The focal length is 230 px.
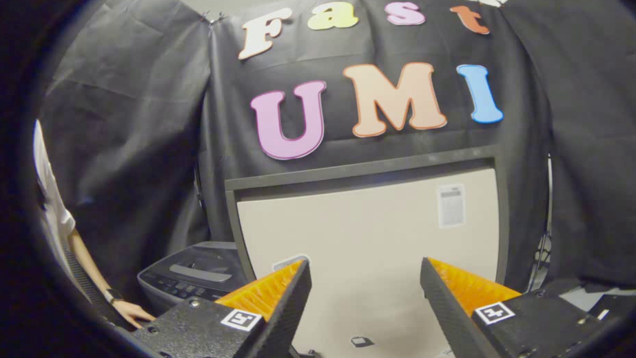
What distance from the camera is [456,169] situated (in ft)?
0.67

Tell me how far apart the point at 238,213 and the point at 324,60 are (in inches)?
21.74

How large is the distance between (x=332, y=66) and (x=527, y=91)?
67.4 cm

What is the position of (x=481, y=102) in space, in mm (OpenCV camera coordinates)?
(478, -266, 507)

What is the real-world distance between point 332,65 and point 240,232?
0.56m

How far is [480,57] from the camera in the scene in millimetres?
500

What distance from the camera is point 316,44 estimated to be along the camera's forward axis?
0.58 metres

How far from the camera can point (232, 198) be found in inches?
10.13

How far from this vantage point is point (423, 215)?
211mm

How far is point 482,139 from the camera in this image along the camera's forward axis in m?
0.51

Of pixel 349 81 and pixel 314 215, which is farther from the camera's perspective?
pixel 349 81

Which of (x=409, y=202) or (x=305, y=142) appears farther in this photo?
(x=305, y=142)

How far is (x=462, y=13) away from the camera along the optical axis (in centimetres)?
49.7

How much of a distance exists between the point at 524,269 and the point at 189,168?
1277 mm

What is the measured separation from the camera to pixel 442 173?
20.7 centimetres

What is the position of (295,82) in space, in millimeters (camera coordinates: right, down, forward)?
(-79, -321, 611)
